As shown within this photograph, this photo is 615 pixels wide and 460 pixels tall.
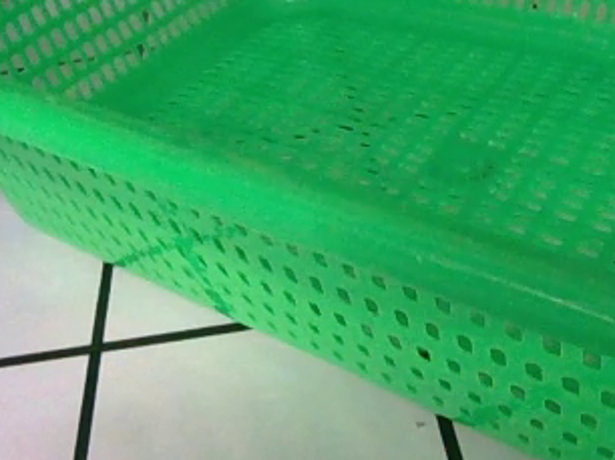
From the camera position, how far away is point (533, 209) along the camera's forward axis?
0.892 ft

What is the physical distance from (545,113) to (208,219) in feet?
0.57

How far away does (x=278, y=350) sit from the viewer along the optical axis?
0.794ft

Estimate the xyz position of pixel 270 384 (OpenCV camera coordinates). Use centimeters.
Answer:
(-1.1, 4.4, 23.3)

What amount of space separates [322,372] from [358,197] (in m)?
0.11

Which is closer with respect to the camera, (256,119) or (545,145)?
(545,145)

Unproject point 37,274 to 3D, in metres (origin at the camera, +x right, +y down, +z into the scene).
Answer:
(-0.095, 0.015, 0.280)

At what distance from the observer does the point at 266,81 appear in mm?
356

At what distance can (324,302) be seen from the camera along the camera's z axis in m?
0.19

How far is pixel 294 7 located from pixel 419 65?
0.283ft

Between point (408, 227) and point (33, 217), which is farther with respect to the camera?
point (33, 217)

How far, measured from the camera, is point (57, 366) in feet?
0.81

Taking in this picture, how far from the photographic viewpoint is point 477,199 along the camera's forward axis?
0.917 ft

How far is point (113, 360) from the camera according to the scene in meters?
0.25

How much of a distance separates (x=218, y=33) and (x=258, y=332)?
185mm

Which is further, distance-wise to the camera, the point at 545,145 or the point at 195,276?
the point at 545,145

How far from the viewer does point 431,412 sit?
219mm
